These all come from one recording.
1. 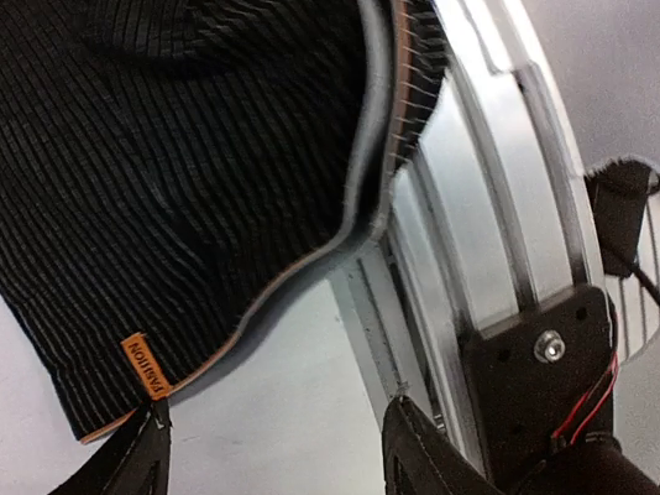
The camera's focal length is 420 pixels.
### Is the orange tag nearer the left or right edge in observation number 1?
Left

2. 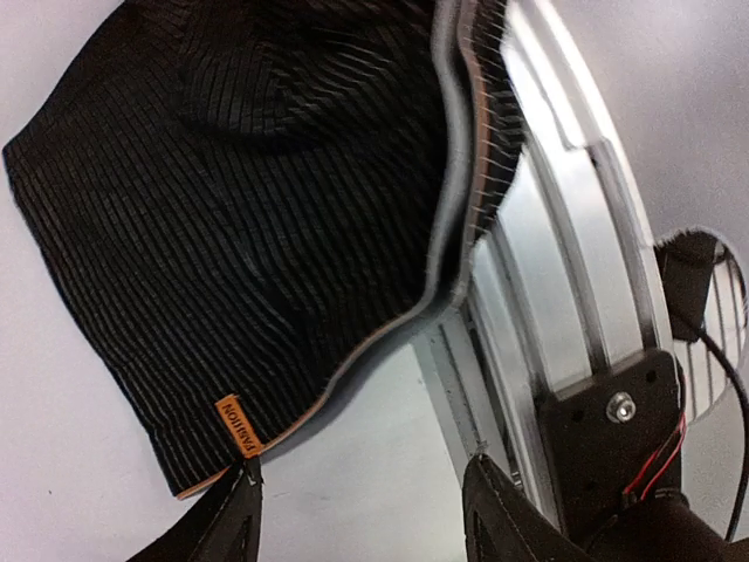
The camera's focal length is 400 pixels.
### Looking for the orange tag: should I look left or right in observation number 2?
Left

